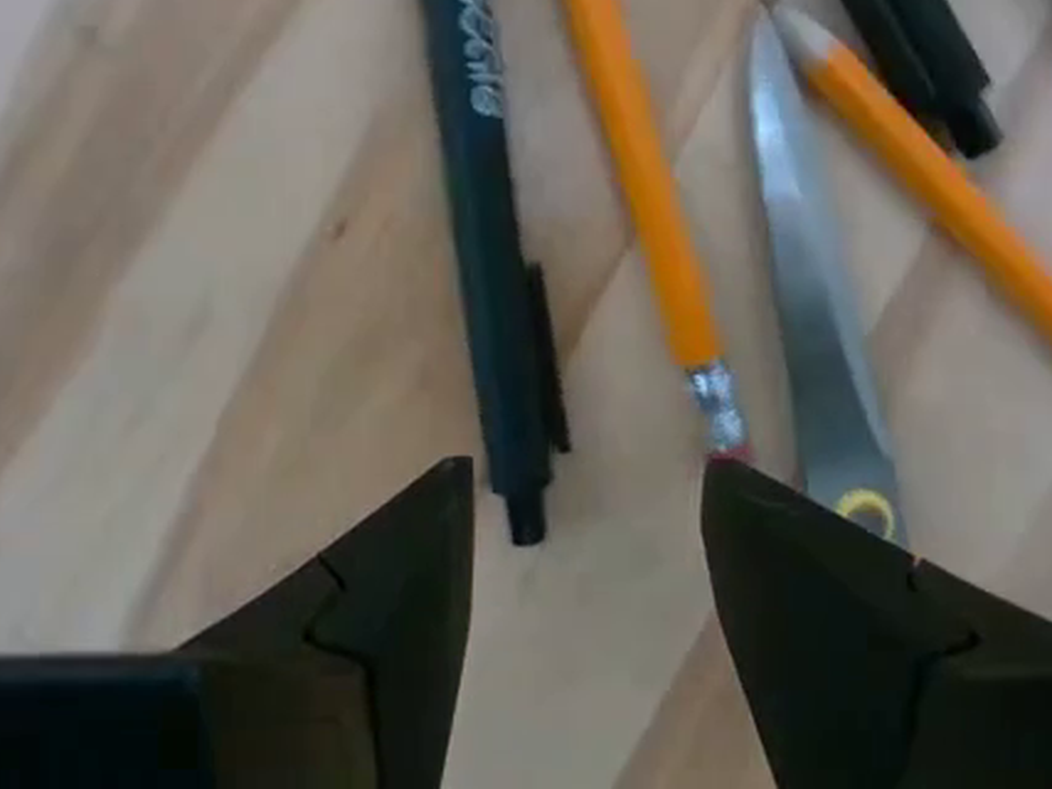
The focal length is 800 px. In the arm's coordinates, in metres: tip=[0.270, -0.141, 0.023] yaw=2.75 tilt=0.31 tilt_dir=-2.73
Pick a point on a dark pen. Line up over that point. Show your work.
Dark pen: pixel (489, 173)
Where the gripper would land: (554, 455)
Offset right in the picture ≈ -0.011 m
Offset up in the picture ≈ 0.044 m
Picture right, in the arm's axes = (cos(yaw), sin(yaw)) = (cos(2.75), sin(2.75)) = (-0.924, 0.382)
Picture up, in the arm's axes = (-sin(yaw), cos(yaw)) = (-0.382, -0.924)
Move = offset right * picture right + offset up * picture up = -0.011 * (-0.924, 0.382) + 0.044 * (-0.382, -0.924) = (-0.007, -0.045) m
Target = tip + move = (0.270, -0.141) + (-0.007, -0.045) = (0.263, -0.186) m
Distance to move = sqrt((-0.007)^2 + (-0.045)^2) = 0.046 m
Lined up before the move (within 0.02 m)? 0.046 >= 0.02, so no
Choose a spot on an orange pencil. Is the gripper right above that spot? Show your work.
Orange pencil: pixel (627, 129)
Where the gripper would land: (554, 455)
Offset right in the picture ≈ 0.012 m
Offset up in the picture ≈ 0.053 m
Picture right, in the arm's axes = (cos(yaw), sin(yaw)) = (cos(2.75), sin(2.75)) = (-0.924, 0.382)
Picture up, in the arm's axes = (-sin(yaw), cos(yaw)) = (-0.382, -0.924)
Move = offset right * picture right + offset up * picture up = 0.012 * (-0.924, 0.382) + 0.053 * (-0.382, -0.924) = (-0.031, -0.044) m
Target = tip + move = (0.270, -0.141) + (-0.031, -0.044) = (0.239, -0.185) m
Distance to move = sqrt((-0.031)^2 + (-0.044)^2) = 0.054 m
Lined up (within 0.02 m)? 0.054 >= 0.02, so no
